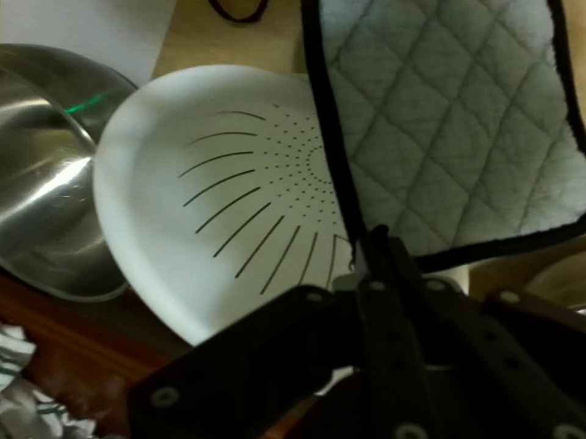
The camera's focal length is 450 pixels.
Operator: How far into the scene is pixel [558, 265], counting from the camera (cm)?
Robot: 34.3 centimeters
Operator: Tell me the distance from the camera to pixel [240, 158]. I need it in cm.
Robot: 40.3 centimeters
Operator: When you look at this photo, can you tell me which of the two, the white colander at pixel [146, 183] or pixel [13, 158], is positioned farther away from the camera that took it?
Robot: Pixel [13, 158]
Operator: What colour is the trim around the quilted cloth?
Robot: The trim is black.
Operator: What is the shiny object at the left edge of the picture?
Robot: It looks like a metal bowl.
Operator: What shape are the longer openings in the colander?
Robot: They are thin, slightly curved slits.
